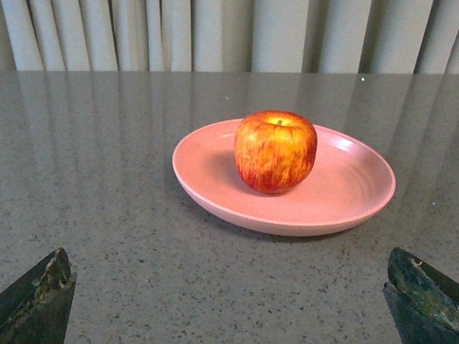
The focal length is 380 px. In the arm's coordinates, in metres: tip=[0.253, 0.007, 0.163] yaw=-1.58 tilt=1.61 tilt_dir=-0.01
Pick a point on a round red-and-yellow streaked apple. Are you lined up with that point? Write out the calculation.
Round red-and-yellow streaked apple: pixel (276, 140)
Going straight down, the gripper lands: below the image
Gap right in the image: about 0.060 m
Gap up in the image: about 0.193 m
Image right, in the arm's axes = (cos(yaw), sin(yaw)) = (cos(-1.58), sin(-1.58)) = (-0.009, -1.000)
Image up, in the arm's axes = (-sin(yaw), cos(yaw)) = (1.000, -0.009)
Move = gap right * image right + gap up * image up = 0.060 * (-0.009, -1.000) + 0.193 * (1.000, -0.009) = (0.192, -0.062) m
Goal = tip + move = (0.253, 0.007) + (0.192, -0.062) = (0.445, -0.055) m
Distance to move = sqrt(0.192^2 + (-0.062)^2) = 0.202 m
Lined up (within 0.02 m)? 0.202 >= 0.02, so no
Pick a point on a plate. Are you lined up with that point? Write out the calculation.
Plate: pixel (350, 185)
Going straight down, the gripper lands: below the image
Gap right in the image: about 0.140 m
Gap up in the image: about 0.219 m
Image right, in the arm's axes = (cos(yaw), sin(yaw)) = (cos(-1.58), sin(-1.58)) = (-0.009, -1.000)
Image up, in the arm's axes = (-sin(yaw), cos(yaw)) = (1.000, -0.009)
Move = gap right * image right + gap up * image up = 0.140 * (-0.009, -1.000) + 0.219 * (1.000, -0.009) = (0.218, -0.142) m
Goal = tip + move = (0.253, 0.007) + (0.218, -0.142) = (0.471, -0.135) m
Distance to move = sqrt(0.218^2 + (-0.142)^2) = 0.260 m
Lined up (within 0.02 m)? 0.260 >= 0.02, so no
